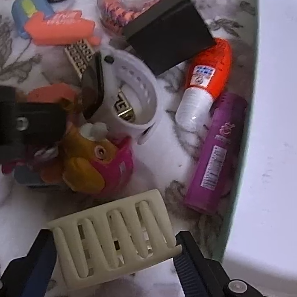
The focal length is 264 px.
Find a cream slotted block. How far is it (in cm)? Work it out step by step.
Position in the image: (114, 239)
Edge pixels: (57, 257), (170, 222)
Size in pixels = √((170 − 57)² + (257 − 222)²) = 118 px
Physical size ≈ 5.0 cm
Distance from the camera = focal length × physical size ÷ size in pixels = 264 × 5.0 ÷ 118 = 11.2 cm
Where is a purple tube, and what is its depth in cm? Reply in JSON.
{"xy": [214, 151], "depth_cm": 14.7}
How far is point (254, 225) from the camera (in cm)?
13.6
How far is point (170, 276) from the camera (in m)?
0.14
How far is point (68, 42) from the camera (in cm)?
20.2
